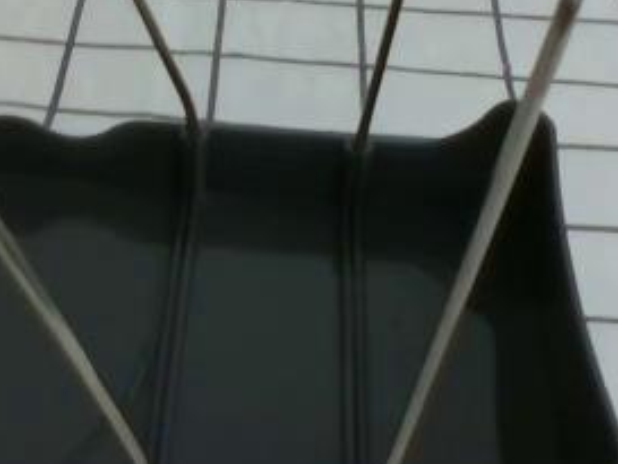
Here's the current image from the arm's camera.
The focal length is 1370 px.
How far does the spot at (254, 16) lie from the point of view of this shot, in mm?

Roughly 556 millimeters from the viewpoint.

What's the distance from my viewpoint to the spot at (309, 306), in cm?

Depth: 42.6 centimeters.

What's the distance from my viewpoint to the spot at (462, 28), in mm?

The camera is 561 millimeters from the spot at (462, 28).

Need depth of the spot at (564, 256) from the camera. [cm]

Around 40.7 centimeters.

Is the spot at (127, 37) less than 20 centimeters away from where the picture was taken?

no

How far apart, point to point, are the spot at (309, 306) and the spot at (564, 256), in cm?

7.9 centimeters

